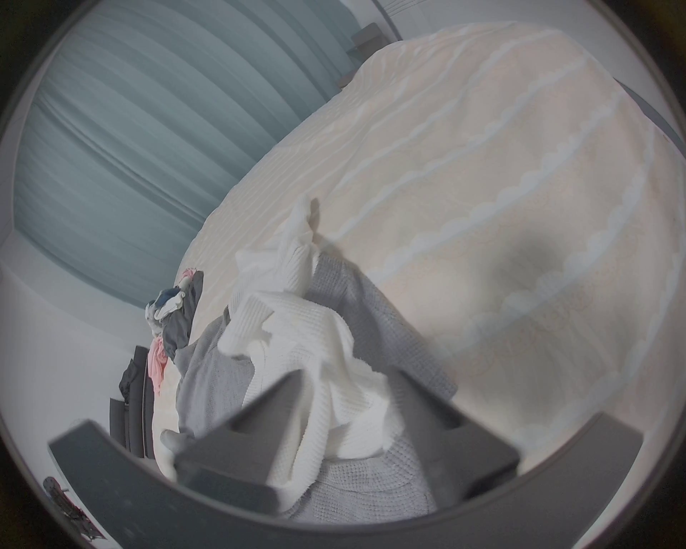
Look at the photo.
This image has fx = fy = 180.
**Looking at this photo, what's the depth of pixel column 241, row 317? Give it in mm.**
Close to 141 mm.

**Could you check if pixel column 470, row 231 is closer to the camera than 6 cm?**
No

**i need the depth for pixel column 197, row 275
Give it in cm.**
The camera is 53.8 cm from pixel column 197, row 275.

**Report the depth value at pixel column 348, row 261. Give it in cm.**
Pixel column 348, row 261 sits about 18.3 cm away.

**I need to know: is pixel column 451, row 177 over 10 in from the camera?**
No

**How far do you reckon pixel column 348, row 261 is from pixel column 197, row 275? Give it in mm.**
Looks like 621 mm.

